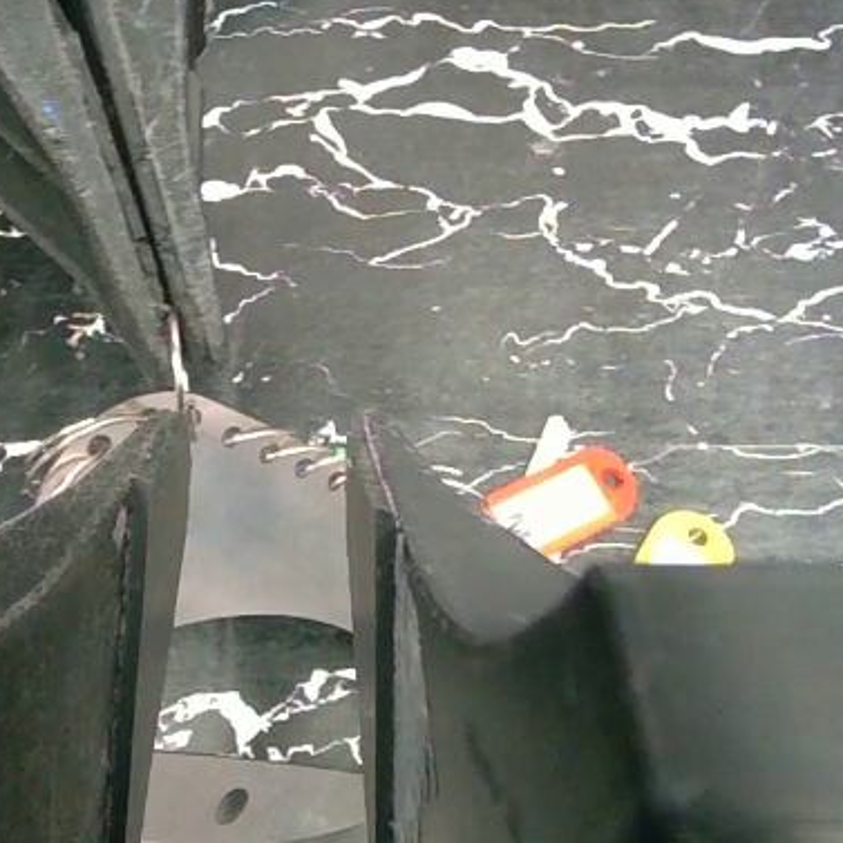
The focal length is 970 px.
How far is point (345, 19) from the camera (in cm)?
37.5
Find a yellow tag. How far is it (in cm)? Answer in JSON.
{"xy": [689, 540], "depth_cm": 26.6}
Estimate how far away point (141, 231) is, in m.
0.16
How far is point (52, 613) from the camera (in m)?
0.08
